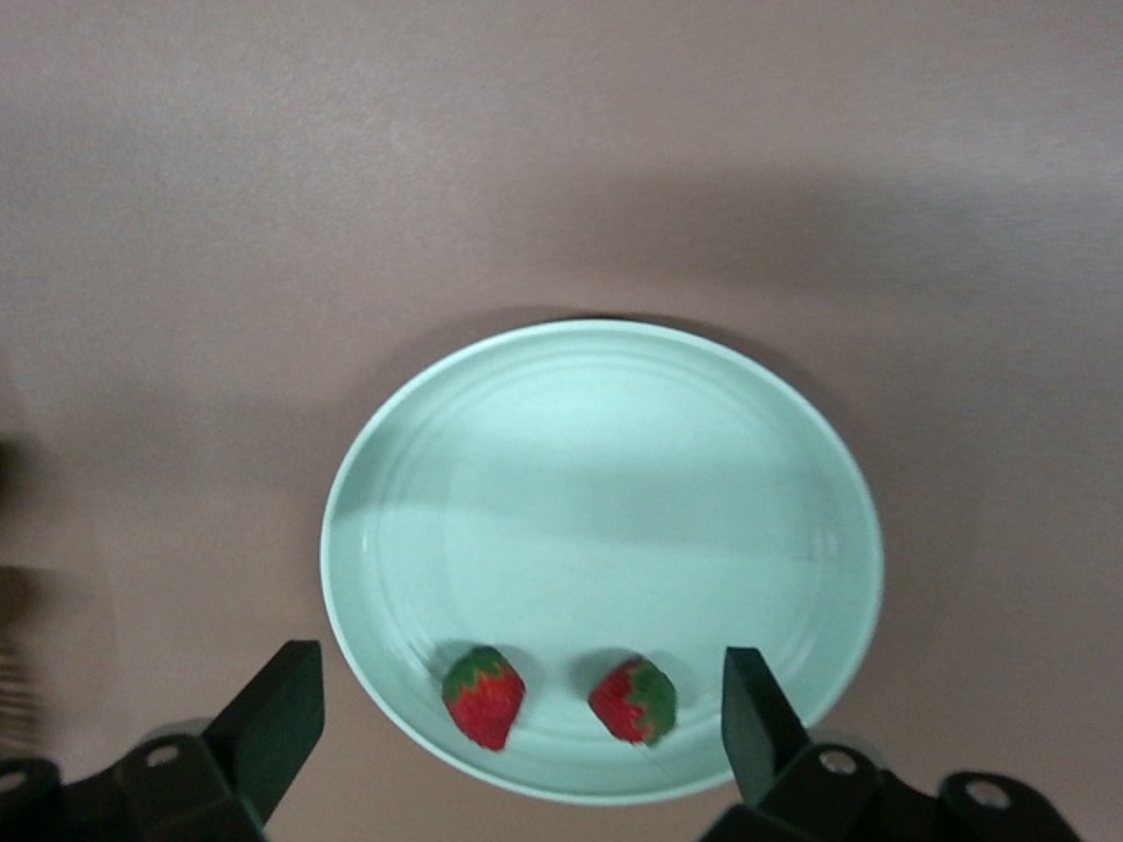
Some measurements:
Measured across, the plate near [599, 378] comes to 19.7 cm.
